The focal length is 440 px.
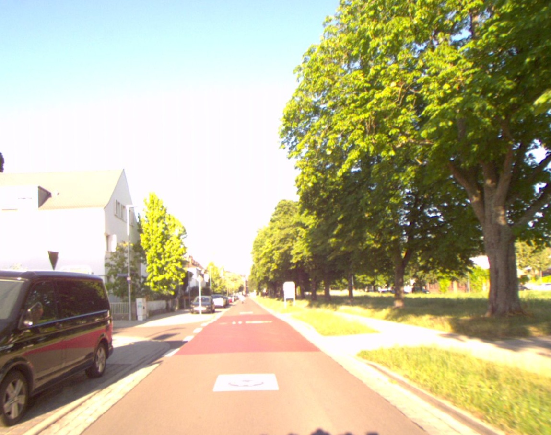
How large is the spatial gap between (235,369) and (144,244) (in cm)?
2806

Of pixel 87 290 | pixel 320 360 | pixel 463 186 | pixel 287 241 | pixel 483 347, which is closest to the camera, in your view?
pixel 87 290

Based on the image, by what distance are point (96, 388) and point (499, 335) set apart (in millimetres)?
11048

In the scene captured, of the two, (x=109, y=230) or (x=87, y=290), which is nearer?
(x=87, y=290)

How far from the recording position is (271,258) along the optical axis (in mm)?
52249

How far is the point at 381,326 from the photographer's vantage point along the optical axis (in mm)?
19432

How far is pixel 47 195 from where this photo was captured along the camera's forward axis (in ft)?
104

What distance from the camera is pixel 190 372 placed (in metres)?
8.52

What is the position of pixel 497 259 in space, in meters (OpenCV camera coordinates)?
(7.05, 1.47, 14.77)

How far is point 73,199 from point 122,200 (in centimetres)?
400

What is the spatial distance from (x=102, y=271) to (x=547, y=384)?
27.3 m

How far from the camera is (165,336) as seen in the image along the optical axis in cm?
1643

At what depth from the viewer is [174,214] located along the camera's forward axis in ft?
130

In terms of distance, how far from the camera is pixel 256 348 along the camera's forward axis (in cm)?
1349

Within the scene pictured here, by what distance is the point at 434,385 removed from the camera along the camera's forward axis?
277 inches

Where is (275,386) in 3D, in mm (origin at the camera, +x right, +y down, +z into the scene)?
(-35, 3188, 7852)

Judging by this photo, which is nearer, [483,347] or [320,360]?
[320,360]

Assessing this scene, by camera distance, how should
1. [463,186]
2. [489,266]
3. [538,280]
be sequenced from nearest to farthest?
[489,266] < [463,186] < [538,280]

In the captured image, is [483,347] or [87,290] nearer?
[87,290]

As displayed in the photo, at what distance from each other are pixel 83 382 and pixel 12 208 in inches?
1058

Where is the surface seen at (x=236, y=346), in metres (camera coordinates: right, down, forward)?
(-1.23, 3.85, 12.51)

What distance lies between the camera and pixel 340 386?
7937mm

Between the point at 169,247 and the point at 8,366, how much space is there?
32.3m
